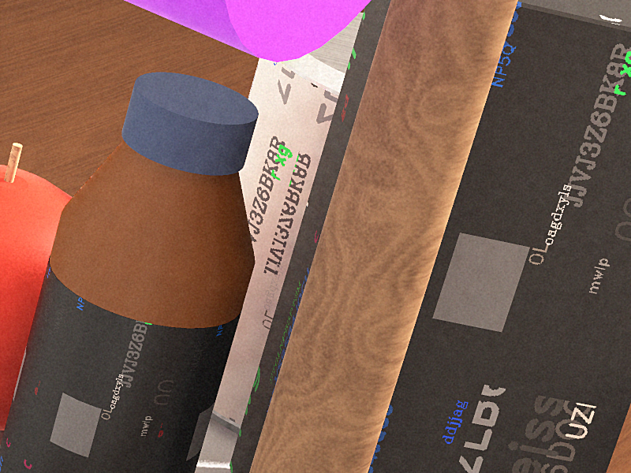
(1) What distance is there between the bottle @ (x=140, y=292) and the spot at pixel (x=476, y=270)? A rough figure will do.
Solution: It's about 78 mm.
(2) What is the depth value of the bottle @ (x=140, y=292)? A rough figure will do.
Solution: It's roughly 620 mm from the lens.
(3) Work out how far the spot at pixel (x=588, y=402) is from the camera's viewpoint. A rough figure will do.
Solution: Roughly 625 mm.
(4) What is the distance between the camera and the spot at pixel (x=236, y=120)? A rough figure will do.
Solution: The spot at pixel (x=236, y=120) sits about 620 mm away.
